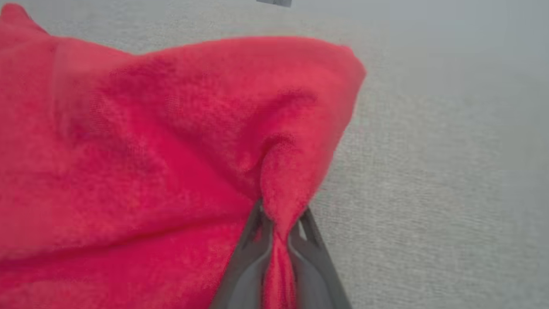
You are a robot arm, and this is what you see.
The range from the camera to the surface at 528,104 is 10 inches.
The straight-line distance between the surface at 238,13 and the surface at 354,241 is 11 inches.
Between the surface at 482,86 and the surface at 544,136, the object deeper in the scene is the surface at 482,86.
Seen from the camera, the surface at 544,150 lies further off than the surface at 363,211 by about 2 inches.
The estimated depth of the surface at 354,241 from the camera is 6 inches.
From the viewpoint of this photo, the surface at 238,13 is 12 inches away.
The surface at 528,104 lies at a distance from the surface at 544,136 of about 2 inches.
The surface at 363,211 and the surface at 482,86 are 8 inches apart.
